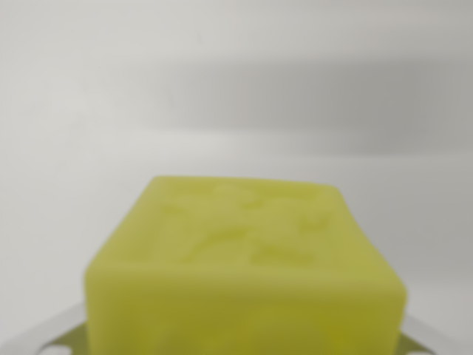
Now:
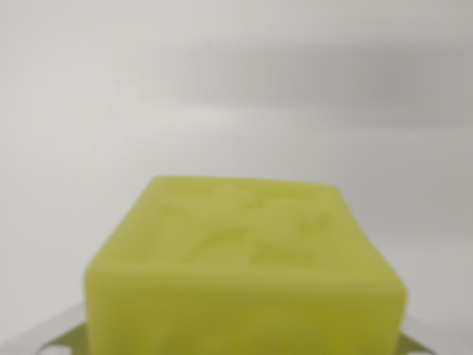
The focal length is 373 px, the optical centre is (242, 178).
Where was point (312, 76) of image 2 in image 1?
[330, 78]
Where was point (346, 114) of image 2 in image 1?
[370, 125]
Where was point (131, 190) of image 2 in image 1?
[106, 218]
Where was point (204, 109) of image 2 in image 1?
[194, 120]
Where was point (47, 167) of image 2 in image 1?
[2, 190]
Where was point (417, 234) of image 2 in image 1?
[454, 270]
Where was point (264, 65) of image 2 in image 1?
[269, 65]
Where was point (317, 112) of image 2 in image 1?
[334, 122]
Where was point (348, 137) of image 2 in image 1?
[373, 154]
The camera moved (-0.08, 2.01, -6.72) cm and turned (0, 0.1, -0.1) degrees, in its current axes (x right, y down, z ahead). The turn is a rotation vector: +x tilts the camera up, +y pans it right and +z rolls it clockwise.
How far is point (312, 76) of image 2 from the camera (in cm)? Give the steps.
Same point in image 1: (330, 78)
Lens distortion: small
Without the rotation = (330, 78) rotated by (0, -0.1, 0.1) degrees = (329, 78)
Shift in x = 329 − 312 = 17 px
Pixels from centre = 329 − 242 = 87 px
Depth = (focal length × move right − pixels from centre × move ahead) ÷ shift = (373 × (-0.08) − 87 × (-6.72)) ÷ 17 = (-29.84 − (-584.64)) ÷ 17 = 554.8 ÷ 17 = 32.6 cm
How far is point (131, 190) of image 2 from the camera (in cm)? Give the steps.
Same point in image 1: (106, 218)
Lens distortion: small
Without the rotation = (106, 218) rotated by (0, -0.1, 0.1) degrees = (105, 218)
Shift in y = 218 − 190 = 28 px
Pixels from centre = 218 − 178 = 40 px
Depth = (focal length × move down − pixels from centre × move ahead) ÷ shift = (373 × 2.01 − 40 × (-6.72)) ÷ 28 = (749.73 − (-268.8)) ÷ 28 = 1018.53 ÷ 28 = 36.4 cm
